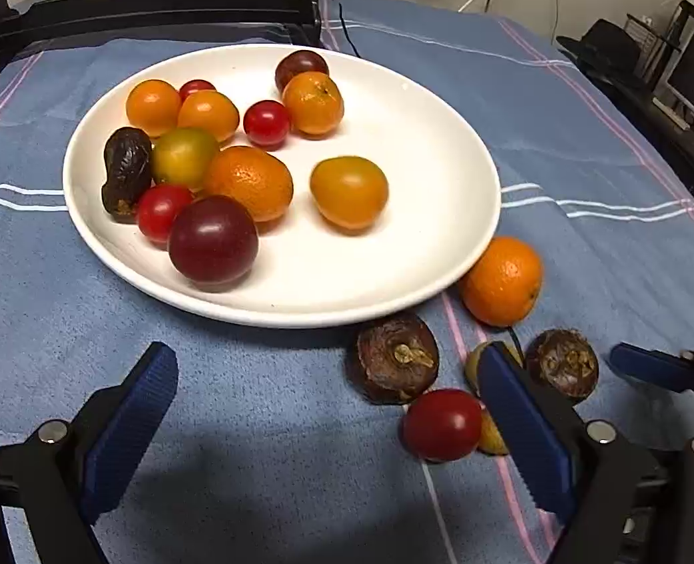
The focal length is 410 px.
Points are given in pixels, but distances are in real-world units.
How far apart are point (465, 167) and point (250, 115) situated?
0.457ft

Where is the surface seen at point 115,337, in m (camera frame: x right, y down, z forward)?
(-0.103, 0.027, 0.161)

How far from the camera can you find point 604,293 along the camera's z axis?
23.7 cm

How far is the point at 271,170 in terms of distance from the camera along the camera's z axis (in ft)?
0.609

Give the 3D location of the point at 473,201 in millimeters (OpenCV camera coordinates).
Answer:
(73, -45, 224)

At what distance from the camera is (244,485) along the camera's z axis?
140 mm

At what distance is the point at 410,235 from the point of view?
0.226 m

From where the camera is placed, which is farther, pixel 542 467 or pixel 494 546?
pixel 494 546

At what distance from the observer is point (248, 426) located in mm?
155

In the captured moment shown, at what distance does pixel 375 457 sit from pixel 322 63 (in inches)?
10.06

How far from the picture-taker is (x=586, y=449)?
71 millimetres

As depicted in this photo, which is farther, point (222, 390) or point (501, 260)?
point (501, 260)

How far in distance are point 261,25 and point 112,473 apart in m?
0.451

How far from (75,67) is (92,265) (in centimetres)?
24.1

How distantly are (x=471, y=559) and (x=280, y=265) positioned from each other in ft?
0.530

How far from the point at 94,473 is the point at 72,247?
0.158 m

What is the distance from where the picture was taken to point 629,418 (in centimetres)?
18.7

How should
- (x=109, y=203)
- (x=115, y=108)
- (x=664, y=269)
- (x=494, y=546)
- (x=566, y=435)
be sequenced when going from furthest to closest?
(x=664, y=269)
(x=115, y=108)
(x=109, y=203)
(x=494, y=546)
(x=566, y=435)

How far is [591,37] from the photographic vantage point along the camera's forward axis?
91.9 cm

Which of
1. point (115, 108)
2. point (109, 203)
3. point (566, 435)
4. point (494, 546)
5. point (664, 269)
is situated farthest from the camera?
point (664, 269)

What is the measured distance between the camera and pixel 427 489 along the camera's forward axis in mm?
152

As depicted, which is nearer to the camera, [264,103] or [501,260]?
[501,260]

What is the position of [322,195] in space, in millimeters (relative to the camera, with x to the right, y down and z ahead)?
(-12, -43, 200)
